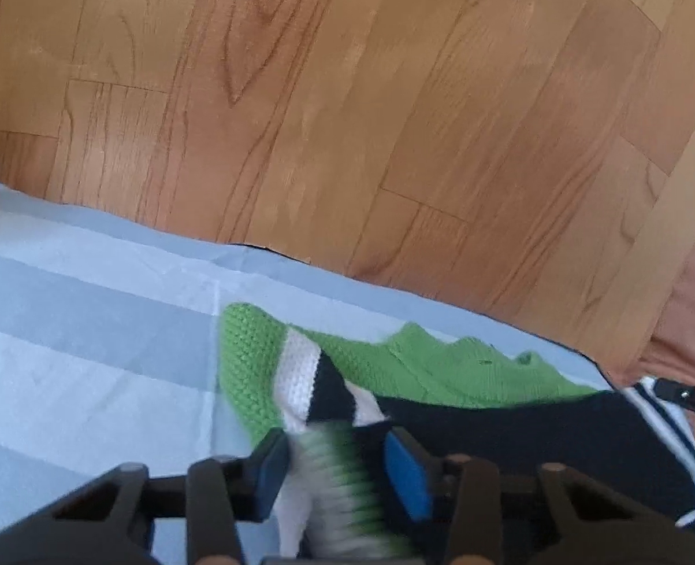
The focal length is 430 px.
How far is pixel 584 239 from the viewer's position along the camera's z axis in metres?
0.346

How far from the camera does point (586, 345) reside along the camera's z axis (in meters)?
0.401

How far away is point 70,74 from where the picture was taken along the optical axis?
240 millimetres

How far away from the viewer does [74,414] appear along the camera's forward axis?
5.83 inches

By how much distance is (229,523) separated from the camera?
67 mm

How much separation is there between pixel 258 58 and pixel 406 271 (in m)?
0.203

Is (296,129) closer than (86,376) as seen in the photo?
No

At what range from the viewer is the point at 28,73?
229 millimetres

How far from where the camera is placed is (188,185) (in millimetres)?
297

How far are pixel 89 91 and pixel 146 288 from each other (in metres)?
0.164

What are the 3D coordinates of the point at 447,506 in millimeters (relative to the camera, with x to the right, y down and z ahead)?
(23, 50, 86)

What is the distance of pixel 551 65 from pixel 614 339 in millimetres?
289

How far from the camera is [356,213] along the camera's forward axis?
32.6 cm

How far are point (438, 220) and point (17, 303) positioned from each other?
298mm

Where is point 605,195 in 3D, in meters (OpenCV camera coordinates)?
(0.226, -0.085, 0.326)

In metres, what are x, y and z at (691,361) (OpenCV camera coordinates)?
(0.467, 0.087, 0.434)

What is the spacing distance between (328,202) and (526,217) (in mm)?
164

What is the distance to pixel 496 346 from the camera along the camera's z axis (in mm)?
342

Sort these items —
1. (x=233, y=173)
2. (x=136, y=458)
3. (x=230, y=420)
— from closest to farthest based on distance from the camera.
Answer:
(x=136, y=458), (x=230, y=420), (x=233, y=173)

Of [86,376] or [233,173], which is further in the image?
[233,173]

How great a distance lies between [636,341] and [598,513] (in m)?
0.418

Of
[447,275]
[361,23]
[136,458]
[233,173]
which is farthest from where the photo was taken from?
[447,275]

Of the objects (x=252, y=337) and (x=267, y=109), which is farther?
(x=267, y=109)
